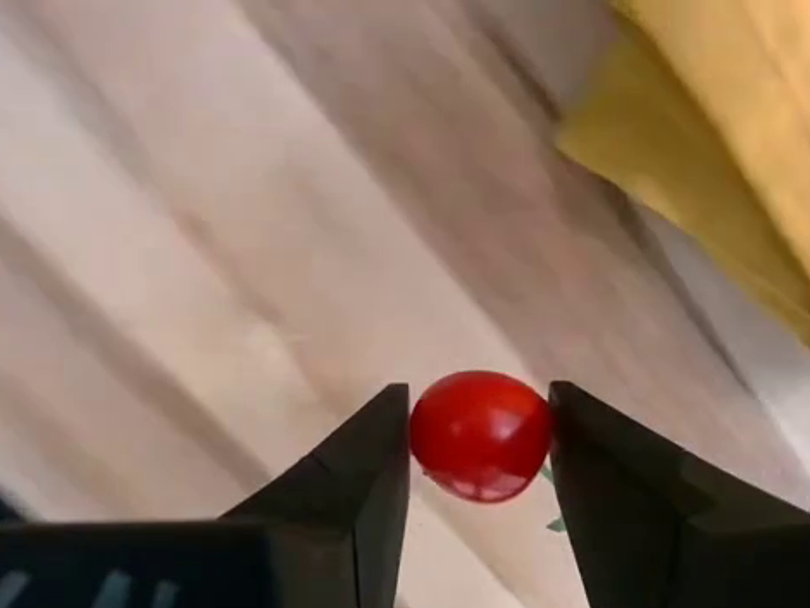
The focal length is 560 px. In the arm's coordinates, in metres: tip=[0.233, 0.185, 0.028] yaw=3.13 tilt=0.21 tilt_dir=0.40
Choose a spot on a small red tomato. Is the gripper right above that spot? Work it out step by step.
Small red tomato: at (478, 436)
Going straight down, the gripper lands at: (487, 404)
Error right in the picture ~ 0.000 m
Error up in the picture ~ 0.002 m
Picture right, in the arm's axes = (cos(yaw), sin(yaw)) = (cos(3.13), sin(3.13)) = (-1.000, 0.012)
Picture up, in the arm's axes = (-sin(yaw), cos(yaw)) = (-0.012, -1.000)
Move = error right * picture right + error up * picture up = 0.000 * (-1.000, 0.012) + 0.002 * (-0.012, -1.000) = (0.000, -0.002) m
Goal = tip + move = (0.233, 0.185) + (0.000, -0.002) = (0.233, 0.183) m
Length of the move = sqrt(0.000**2 + (-0.002)**2) = 0.002 m
Lined up (within 0.02 m)? 0.002 < 0.02, so yes
